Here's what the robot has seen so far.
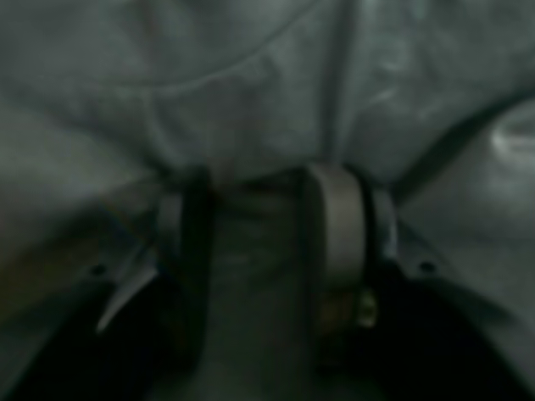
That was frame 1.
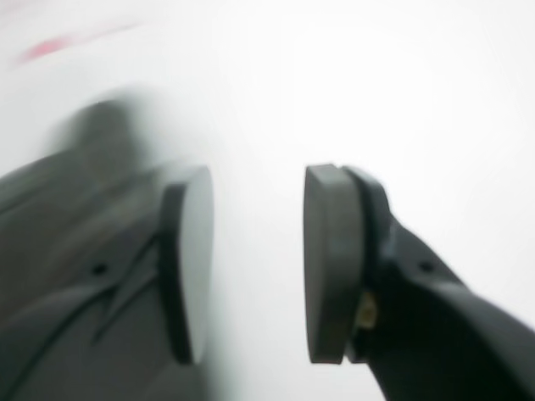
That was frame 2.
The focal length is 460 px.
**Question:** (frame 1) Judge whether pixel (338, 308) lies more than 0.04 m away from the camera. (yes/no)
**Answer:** Yes

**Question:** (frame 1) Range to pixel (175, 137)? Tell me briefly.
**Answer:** 0.115 m.

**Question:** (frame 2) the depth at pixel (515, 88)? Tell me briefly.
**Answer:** About 0.191 m.

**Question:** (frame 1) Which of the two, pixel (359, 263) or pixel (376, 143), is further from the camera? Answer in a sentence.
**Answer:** Pixel (376, 143) is more distant.

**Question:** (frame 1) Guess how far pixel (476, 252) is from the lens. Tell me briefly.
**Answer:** Around 0.112 m.

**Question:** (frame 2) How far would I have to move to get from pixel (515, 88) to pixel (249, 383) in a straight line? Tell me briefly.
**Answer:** Just about 0.179 m.

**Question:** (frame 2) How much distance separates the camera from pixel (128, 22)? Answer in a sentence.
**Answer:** It's roughly 0.261 m from the lens.

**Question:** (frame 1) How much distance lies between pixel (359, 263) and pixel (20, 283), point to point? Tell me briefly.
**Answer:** Roughly 0.088 m in a straight line.

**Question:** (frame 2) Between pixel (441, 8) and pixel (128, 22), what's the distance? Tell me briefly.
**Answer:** Best guess: 0.163 m.

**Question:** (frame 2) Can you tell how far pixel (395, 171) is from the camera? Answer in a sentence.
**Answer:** I'd estimate 0.206 m.

